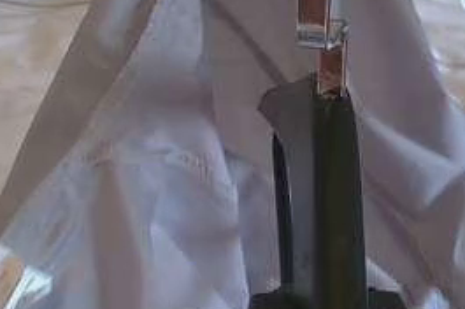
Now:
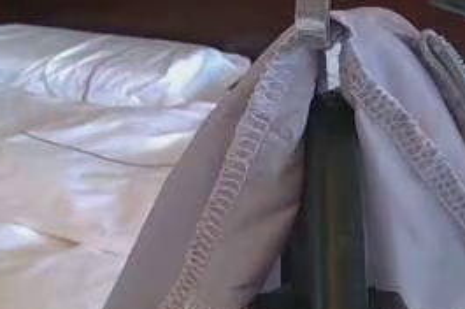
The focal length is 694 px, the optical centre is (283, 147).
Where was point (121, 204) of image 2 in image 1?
[33, 42]
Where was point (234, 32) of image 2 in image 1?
out of view
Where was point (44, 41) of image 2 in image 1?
out of view
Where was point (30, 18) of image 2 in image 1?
out of view
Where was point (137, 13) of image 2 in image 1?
out of view
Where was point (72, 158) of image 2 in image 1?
out of view
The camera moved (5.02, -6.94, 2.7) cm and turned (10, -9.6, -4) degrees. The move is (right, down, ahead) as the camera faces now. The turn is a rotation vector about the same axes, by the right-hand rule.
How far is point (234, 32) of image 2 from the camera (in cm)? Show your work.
Match in image 1: out of view, so can't triangulate
Depth by eye ≈ 188.7 cm
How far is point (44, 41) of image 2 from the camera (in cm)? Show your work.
Match in image 1: out of view, so can't triangulate
Depth by eye ≈ 184.3 cm
